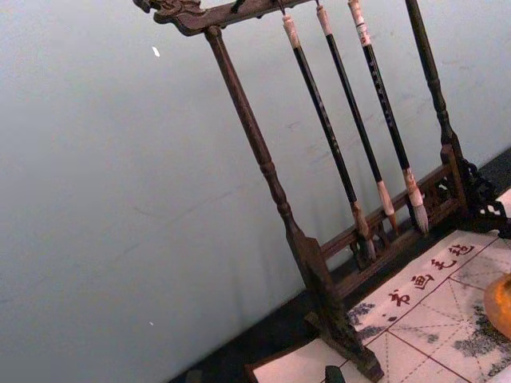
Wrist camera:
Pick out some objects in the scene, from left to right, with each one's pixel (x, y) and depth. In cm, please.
1. black calligraphy brush: [363, 230], 29.0 cm
2. black calligraphy brush: [420, 214], 31.0 cm
3. white calligraphy mat: [429, 322], 26.8 cm
4. wooden brush stand: [456, 188], 34.9 cm

